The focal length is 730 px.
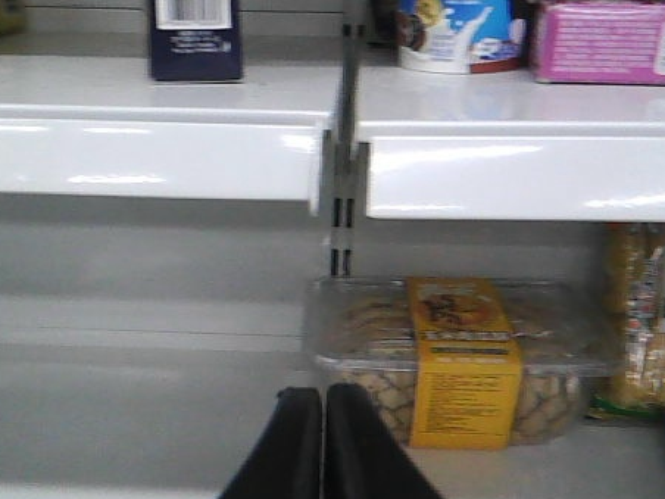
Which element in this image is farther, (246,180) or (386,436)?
(246,180)

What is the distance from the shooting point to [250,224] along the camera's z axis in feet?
2.193

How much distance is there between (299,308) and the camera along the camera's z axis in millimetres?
695

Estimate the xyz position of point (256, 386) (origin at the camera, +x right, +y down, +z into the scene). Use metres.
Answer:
(-0.069, 0.124, 0.655)

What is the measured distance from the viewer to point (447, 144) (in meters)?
0.250

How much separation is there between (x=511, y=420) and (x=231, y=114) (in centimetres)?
36.2

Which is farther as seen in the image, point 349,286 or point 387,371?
point 349,286

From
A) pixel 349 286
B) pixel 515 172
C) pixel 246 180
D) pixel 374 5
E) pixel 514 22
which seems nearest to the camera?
pixel 515 172

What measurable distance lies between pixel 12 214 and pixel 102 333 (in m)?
0.141

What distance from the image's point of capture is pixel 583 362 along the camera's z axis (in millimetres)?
522

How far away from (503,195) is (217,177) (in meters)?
0.106

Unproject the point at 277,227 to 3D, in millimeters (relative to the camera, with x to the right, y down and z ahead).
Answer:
(-51, -20, 668)

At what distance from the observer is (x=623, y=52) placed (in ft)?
1.087

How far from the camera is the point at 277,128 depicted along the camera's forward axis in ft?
0.896

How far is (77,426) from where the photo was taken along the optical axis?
1.946 ft

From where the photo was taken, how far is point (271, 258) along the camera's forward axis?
67.9 cm

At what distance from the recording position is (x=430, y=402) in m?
0.534

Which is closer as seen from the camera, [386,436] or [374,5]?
[386,436]

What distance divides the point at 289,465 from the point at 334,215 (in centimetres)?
57.7

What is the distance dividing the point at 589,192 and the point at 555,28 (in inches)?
4.51

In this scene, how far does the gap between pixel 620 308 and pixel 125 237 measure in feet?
1.443

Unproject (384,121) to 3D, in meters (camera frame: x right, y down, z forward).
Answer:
(0.019, -0.046, 0.259)

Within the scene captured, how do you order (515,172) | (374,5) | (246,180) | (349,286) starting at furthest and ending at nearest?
(349,286)
(374,5)
(246,180)
(515,172)
